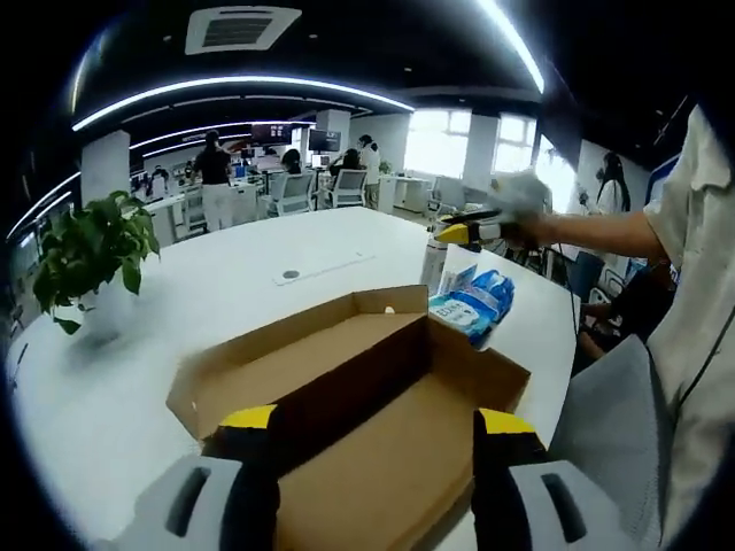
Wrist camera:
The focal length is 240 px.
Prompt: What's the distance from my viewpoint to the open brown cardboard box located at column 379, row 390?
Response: 28.0 centimetres

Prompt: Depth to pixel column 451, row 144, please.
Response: 400.2 centimetres

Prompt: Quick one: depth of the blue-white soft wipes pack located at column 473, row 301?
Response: 45.2 centimetres

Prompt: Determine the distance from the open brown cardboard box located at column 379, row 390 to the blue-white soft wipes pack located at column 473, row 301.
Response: 27.6 centimetres

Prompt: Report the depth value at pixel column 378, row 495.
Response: 18.1 centimetres

